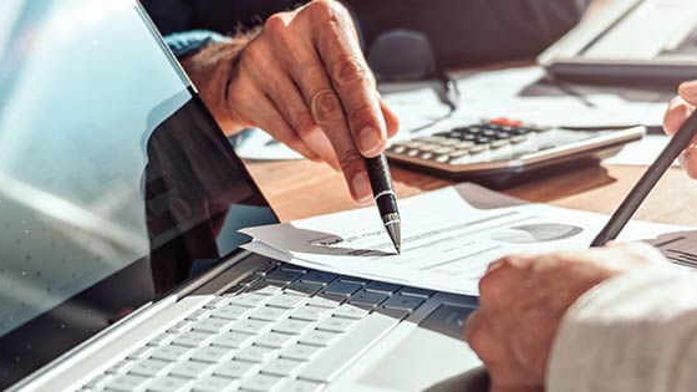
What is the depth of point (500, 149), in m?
0.963
